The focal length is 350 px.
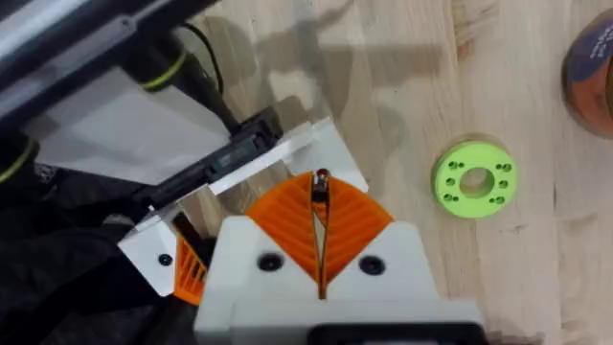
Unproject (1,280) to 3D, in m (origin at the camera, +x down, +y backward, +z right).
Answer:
(0.308, -0.952, -0.841)

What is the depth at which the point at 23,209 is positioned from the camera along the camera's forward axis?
4.128 feet

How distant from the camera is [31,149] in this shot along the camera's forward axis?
0.12 meters

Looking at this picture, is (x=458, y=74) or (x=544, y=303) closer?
(x=458, y=74)

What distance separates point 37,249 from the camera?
1096 mm

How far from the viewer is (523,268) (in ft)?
1.44

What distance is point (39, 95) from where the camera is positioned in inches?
3.93

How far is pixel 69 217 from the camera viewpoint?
1331 millimetres

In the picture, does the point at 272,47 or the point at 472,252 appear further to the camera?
the point at 472,252

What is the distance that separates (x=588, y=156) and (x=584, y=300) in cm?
19.4

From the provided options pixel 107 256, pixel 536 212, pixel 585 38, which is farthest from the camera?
pixel 107 256

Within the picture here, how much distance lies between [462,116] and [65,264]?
1.29m

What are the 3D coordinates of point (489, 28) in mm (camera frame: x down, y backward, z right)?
(-142, -357, 183)

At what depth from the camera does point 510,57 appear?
36.4 centimetres

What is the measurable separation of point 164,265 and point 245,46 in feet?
0.78

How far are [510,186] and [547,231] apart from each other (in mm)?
92

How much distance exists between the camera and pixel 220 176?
0.714ft
